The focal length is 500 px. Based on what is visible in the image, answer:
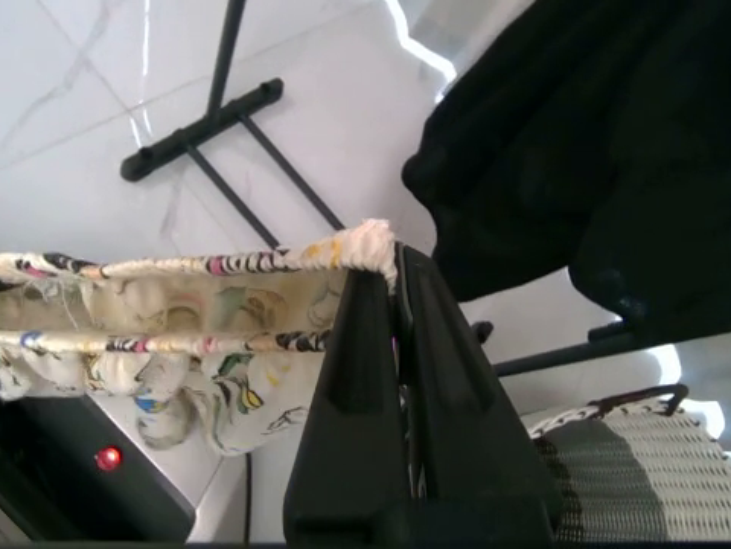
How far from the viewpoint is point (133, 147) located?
941 mm

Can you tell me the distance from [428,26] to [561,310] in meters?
0.75

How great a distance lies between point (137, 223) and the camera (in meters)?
0.91

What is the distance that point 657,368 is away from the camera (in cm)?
127.4

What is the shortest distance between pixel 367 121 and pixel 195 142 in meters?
0.41

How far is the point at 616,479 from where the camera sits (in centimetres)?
87.1

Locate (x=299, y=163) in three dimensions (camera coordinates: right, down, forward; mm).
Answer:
(-148, -244, 1084)

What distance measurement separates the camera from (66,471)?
0.56 meters

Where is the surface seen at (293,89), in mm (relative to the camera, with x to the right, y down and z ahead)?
(-169, -428, 1131)

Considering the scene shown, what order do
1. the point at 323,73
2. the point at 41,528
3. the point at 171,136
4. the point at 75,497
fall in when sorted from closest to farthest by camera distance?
1. the point at 41,528
2. the point at 75,497
3. the point at 171,136
4. the point at 323,73

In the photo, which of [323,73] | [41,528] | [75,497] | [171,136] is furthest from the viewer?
[323,73]

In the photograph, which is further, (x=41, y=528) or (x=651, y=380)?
(x=651, y=380)

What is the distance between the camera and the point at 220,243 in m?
0.96

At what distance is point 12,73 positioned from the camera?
0.88 metres

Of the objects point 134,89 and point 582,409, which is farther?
point 134,89

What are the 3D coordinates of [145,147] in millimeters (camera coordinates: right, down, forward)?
(-421, -243, 919)

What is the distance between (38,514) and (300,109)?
3.087ft

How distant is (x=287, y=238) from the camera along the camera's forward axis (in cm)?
102.8

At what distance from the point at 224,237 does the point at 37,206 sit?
32.9cm

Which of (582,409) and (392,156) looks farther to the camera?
(392,156)

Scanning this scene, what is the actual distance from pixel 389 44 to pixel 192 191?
642mm

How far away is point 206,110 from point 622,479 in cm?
106.5

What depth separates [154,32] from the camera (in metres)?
1.02
